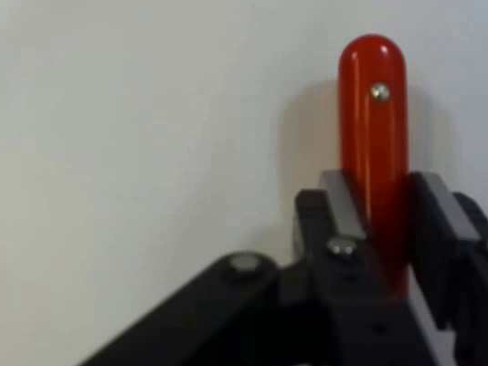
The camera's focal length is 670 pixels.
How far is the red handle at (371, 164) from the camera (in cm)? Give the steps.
True span ~ 1.6 cm
Edge pixels: (341, 165), (407, 163)
Span in pixels = sqrt((407 - 341)**2 + (165 - 163)**2) = 66 px
Depth = focal length * true span / span in pixels = 670 * 1.6 / 66 = 16.2 cm
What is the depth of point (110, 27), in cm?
19.2
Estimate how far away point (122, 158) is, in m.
0.185
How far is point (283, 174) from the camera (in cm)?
18.3
